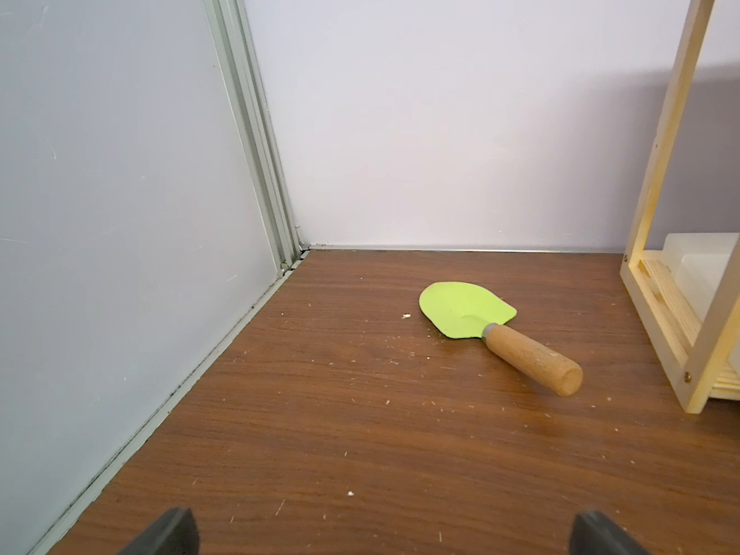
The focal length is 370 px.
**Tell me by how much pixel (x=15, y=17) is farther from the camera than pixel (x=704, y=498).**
~7.6 cm

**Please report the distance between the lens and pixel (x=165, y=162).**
~37.3 cm

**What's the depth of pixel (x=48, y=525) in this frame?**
~26.1 cm

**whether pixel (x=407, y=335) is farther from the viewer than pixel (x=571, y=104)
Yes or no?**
no

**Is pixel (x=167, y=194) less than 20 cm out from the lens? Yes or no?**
no

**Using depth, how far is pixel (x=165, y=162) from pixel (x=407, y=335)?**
~27.9 cm

